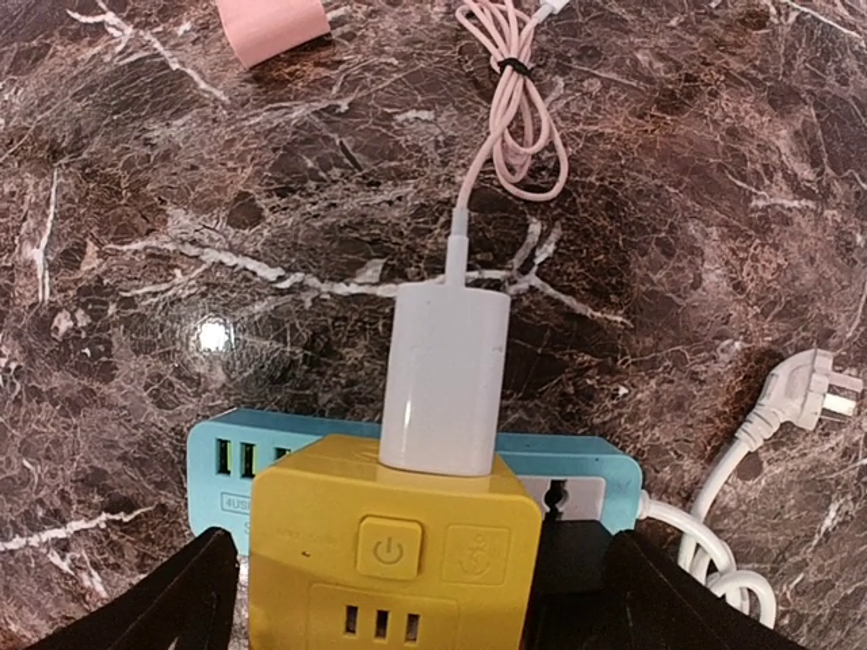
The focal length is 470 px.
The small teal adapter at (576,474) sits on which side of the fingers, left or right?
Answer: right
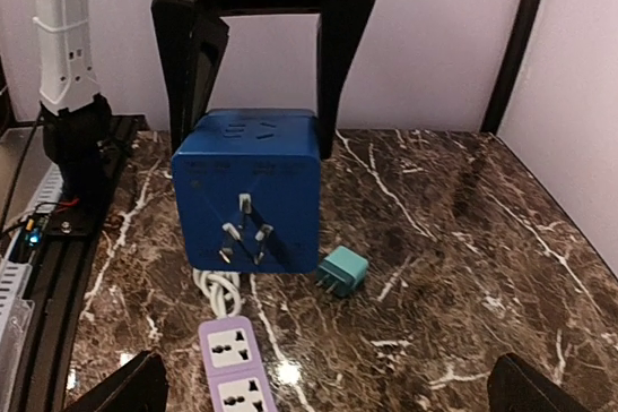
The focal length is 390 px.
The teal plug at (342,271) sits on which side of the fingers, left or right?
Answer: right
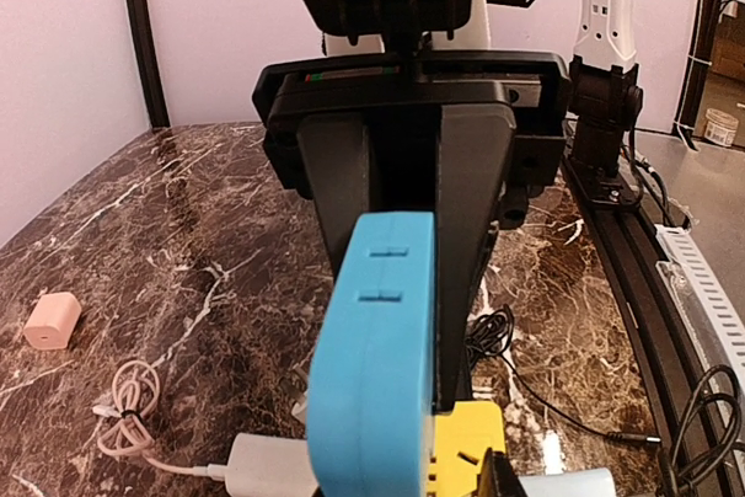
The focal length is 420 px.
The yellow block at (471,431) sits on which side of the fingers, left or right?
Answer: right
